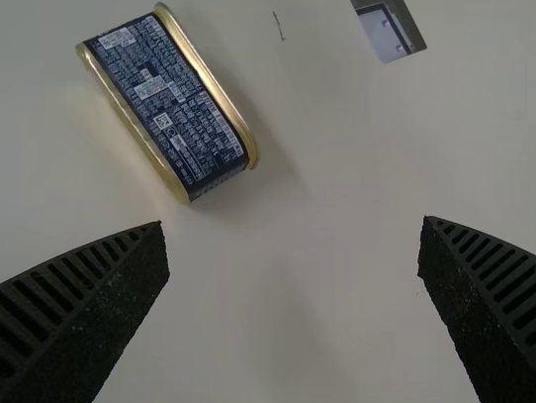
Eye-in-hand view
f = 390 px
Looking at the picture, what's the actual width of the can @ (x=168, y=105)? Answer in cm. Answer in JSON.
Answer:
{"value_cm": 5.2}
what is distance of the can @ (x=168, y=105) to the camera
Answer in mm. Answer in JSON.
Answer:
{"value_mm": 199}
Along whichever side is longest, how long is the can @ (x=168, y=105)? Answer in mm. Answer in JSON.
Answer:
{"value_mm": 93}
